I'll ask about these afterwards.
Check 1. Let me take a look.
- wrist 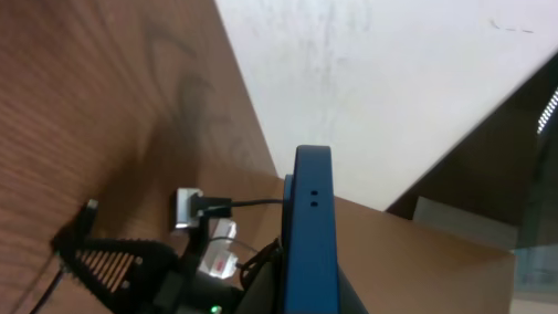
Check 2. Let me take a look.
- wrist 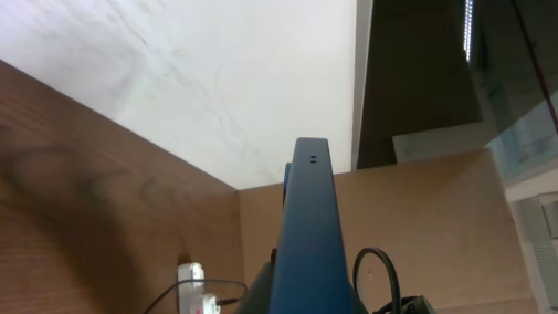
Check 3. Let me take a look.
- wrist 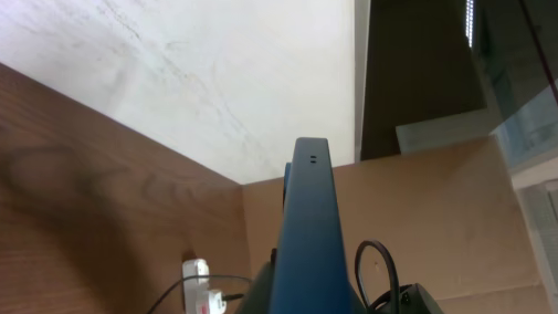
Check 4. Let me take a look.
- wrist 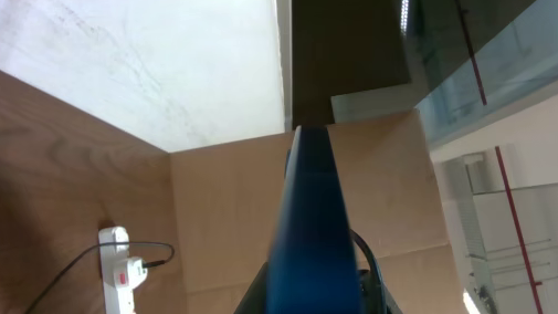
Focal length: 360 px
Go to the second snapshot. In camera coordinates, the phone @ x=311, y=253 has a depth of 8.2 cm.
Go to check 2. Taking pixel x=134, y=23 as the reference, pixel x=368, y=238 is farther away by 66.3 cm.
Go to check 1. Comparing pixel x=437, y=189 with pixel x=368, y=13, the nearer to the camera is pixel x=368, y=13.
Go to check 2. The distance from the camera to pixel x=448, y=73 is 92.2 cm.
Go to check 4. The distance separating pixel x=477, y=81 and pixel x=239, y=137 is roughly 259.1 cm.
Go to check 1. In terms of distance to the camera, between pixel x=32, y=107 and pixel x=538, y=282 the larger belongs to pixel x=538, y=282.
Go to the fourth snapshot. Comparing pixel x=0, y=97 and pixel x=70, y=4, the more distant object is pixel x=0, y=97.
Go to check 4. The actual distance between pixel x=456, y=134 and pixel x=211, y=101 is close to 259.7 cm.
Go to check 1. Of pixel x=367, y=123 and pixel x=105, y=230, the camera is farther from pixel x=367, y=123.
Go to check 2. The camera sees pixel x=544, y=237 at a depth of 296.4 cm.
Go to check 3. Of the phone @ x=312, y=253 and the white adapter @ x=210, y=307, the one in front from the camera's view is the phone.
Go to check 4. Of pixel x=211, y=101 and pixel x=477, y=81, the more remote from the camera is pixel x=477, y=81.
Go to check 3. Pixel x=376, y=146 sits 105.0 cm from the camera.
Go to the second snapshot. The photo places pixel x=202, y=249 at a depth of 79.4 cm.
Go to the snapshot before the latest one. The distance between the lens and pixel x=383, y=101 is 91.4 cm.
